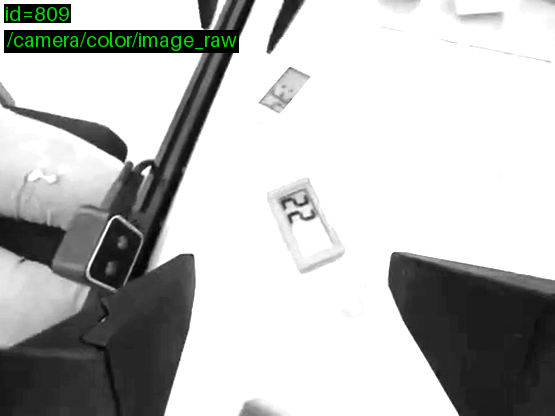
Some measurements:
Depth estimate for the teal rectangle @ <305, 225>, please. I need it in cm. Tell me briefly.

Estimated at 26 cm.

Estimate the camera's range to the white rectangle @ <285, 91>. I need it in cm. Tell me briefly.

Approximately 31 cm.

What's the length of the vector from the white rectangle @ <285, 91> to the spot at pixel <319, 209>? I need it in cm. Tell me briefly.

They're about 11 cm apart.

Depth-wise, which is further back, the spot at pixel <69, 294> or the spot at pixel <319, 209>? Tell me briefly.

The spot at pixel <69, 294> is the farther one.

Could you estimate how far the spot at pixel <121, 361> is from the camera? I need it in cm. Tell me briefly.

Roughly 6 cm.

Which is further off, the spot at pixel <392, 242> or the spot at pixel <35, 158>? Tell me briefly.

The spot at pixel <35, 158>, by depth.

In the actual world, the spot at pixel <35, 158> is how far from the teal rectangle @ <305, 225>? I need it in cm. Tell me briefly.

It comes to 52 cm.

